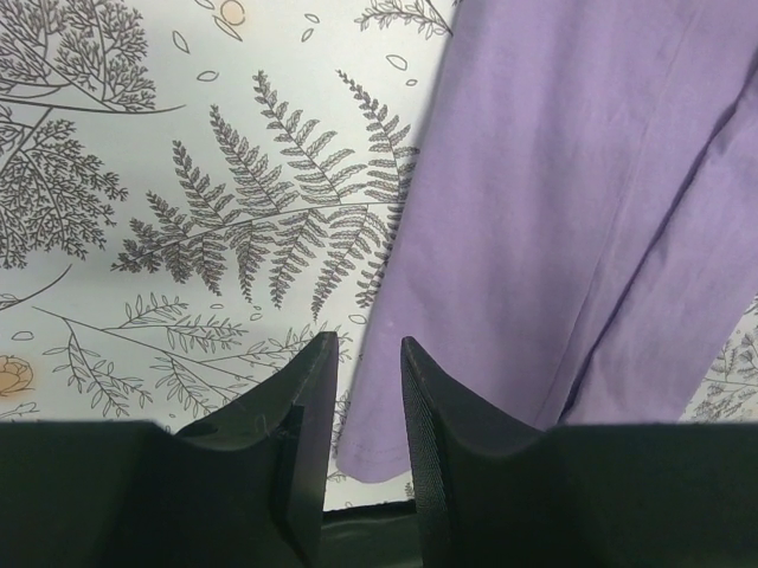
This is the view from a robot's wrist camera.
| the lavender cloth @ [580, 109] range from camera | 200 mm |
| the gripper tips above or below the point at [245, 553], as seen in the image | Above |
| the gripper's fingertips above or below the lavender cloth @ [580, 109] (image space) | Below |
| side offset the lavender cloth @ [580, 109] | Right: 92 mm |
